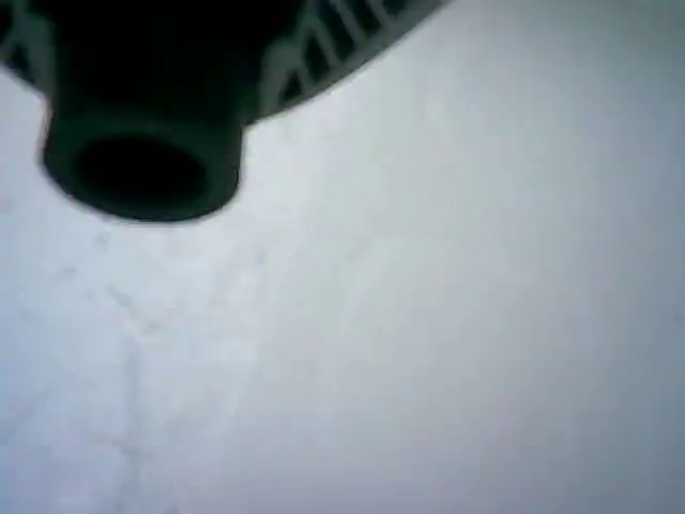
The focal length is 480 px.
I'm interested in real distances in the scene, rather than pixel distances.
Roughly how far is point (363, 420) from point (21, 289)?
0.18 m

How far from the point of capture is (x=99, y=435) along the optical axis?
0.26 m

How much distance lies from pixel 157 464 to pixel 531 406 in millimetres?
205

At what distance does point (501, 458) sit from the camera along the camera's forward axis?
0.27 meters

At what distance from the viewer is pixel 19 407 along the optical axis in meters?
0.25

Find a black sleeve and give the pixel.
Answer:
(139, 171)

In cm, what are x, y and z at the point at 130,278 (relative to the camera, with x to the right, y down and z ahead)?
(-11.2, 1.1, 24.1)

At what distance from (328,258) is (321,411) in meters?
0.08

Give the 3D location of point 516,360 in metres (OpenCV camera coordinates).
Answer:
(0.087, 0.055, 0.261)

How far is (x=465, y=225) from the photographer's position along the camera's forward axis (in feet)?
0.81

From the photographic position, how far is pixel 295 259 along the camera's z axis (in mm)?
244

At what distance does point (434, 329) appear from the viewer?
10.04 inches

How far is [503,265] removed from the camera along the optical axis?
9.88 inches

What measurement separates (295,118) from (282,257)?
0.07 metres

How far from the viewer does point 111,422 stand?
0.26 metres
